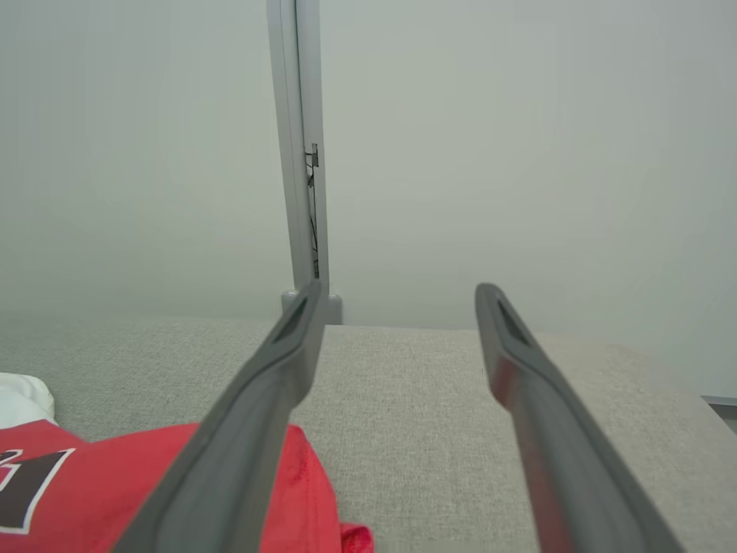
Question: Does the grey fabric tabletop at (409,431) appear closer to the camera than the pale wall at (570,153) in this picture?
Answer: Yes

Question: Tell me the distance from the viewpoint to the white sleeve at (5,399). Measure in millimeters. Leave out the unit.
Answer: 284

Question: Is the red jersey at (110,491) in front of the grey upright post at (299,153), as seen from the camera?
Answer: Yes

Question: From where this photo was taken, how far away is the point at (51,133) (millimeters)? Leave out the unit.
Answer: 612

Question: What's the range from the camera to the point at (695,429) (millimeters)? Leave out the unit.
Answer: 268

